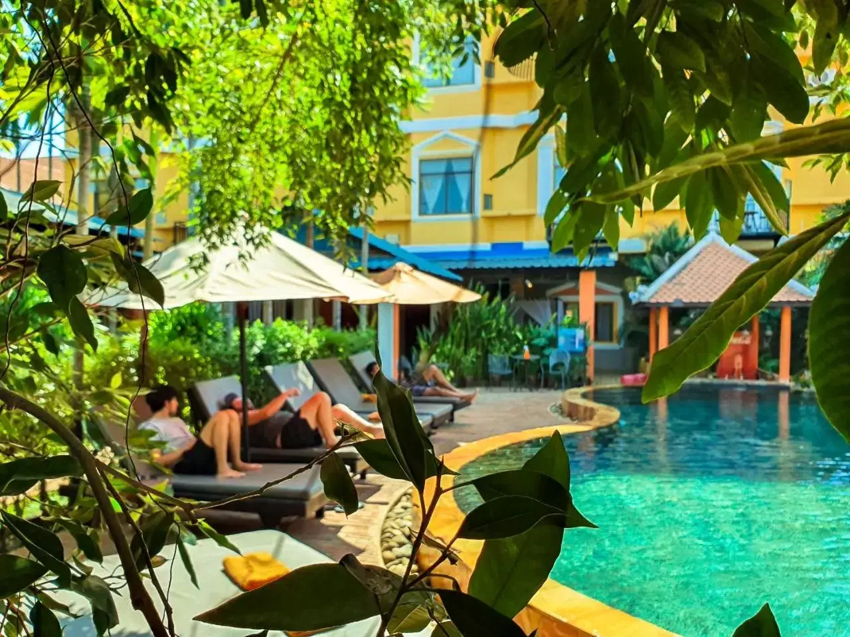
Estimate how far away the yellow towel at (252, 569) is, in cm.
234.8
